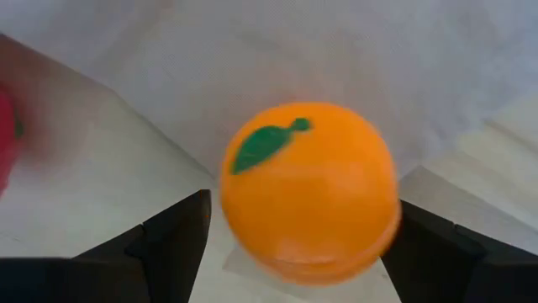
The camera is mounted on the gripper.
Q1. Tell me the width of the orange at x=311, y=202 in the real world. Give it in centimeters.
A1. 5.1 centimeters.

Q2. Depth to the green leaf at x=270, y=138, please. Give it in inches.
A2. 3.0 inches.

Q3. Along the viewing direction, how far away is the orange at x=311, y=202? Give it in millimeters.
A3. 74 millimeters.

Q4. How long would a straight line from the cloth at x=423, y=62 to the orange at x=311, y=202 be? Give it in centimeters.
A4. 6.7 centimeters.

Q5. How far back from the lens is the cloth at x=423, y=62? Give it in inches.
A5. 3.8 inches.

